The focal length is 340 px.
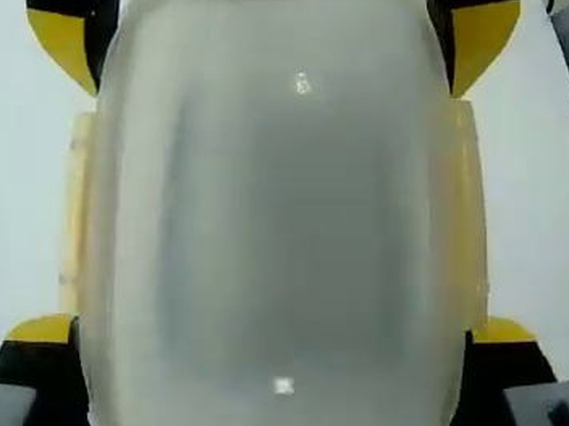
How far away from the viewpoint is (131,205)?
0.147 metres

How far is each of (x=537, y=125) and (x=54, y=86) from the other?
0.294m

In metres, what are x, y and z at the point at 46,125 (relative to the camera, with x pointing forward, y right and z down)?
(0.171, -0.149, -0.049)

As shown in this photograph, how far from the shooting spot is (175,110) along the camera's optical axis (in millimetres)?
143

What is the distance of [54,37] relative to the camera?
71 mm

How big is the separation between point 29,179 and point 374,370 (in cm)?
21.8

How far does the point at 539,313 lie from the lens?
0.137 m

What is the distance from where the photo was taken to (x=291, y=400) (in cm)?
14.6

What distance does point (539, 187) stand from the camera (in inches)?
5.68

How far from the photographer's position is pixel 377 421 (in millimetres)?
142

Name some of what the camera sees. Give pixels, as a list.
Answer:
- clear plastic container (270, 238)

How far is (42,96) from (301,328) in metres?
0.208

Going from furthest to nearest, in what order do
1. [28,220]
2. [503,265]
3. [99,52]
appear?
[28,220] → [503,265] → [99,52]

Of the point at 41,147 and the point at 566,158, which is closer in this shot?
the point at 566,158

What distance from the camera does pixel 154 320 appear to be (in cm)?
14.8

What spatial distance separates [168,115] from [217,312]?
92mm

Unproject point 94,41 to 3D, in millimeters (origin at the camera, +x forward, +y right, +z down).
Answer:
(78, -55, -47)

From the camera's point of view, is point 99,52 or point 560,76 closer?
point 99,52
